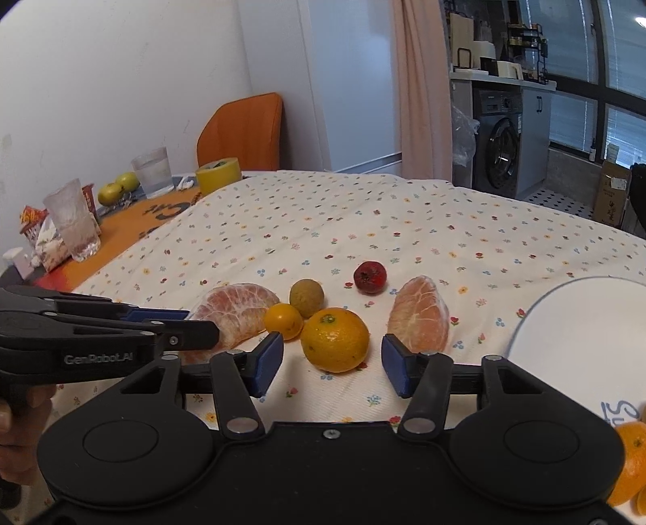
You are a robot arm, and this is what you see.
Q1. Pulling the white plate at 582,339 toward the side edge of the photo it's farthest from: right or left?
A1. Left

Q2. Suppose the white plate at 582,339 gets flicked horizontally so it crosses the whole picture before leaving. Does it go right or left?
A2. Left

